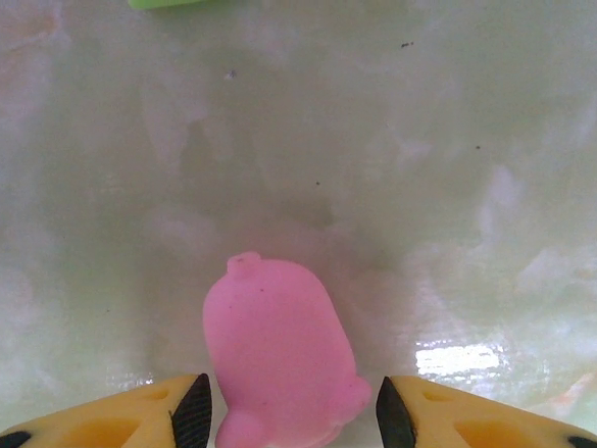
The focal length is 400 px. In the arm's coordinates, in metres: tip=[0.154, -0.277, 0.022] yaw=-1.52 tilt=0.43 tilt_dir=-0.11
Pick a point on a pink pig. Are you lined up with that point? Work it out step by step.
Pink pig: at (281, 351)
Going straight down, the gripper lands at: (295, 369)
Offset right in the picture ≈ -0.004 m
Offset up in the picture ≈ 0.010 m
Picture right, in the arm's axes = (cos(yaw), sin(yaw)) = (cos(-1.52), sin(-1.52)) = (0.051, -0.999)
Picture up, in the arm's axes = (-sin(yaw), cos(yaw)) = (0.999, 0.051)
Move = offset right · picture right + offset up · picture up = -0.004 · (0.051, -0.999) + 0.010 · (0.999, 0.051) = (0.010, 0.005) m
Goal = tip + move = (0.154, -0.277) + (0.010, 0.005) = (0.164, -0.272) m
Length of the move = √(0.010² + 0.005²) = 0.011 m
Lined up (within 0.02 m)? 0.011 < 0.02, so yes
